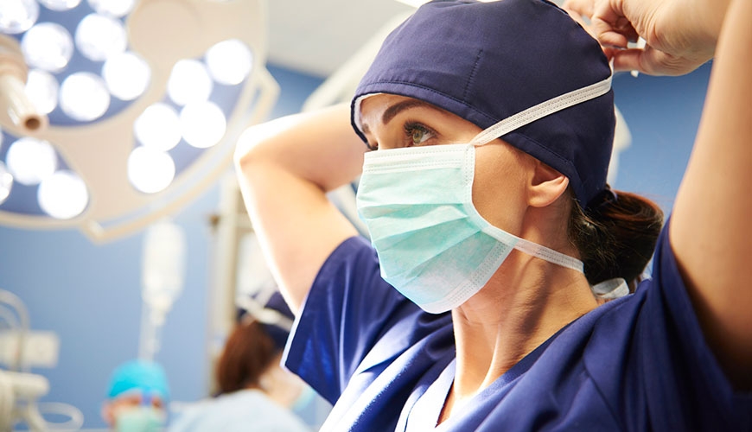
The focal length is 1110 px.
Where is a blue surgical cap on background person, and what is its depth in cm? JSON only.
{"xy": [138, 379], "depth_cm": 339.2}
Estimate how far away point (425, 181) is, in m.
1.511
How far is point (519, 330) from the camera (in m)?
1.503
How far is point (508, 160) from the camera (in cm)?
148.2
